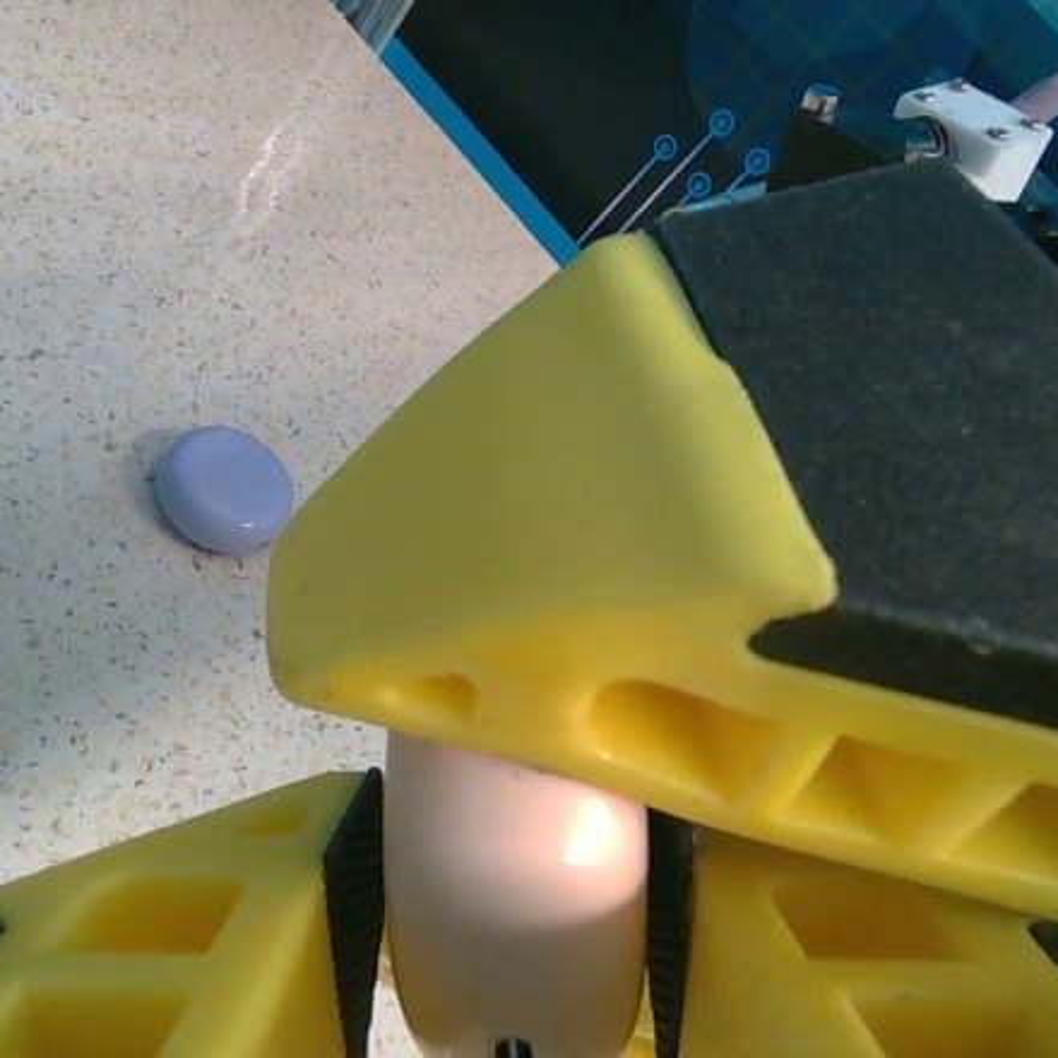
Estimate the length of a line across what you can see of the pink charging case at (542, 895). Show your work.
Physical span ≈ 2.2 cm
Endpoints: (385, 895), (645, 895)
Span in pixels = 645 − 385 = 260 px
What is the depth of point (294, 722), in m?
0.31
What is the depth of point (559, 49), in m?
0.68
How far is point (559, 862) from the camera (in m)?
0.07
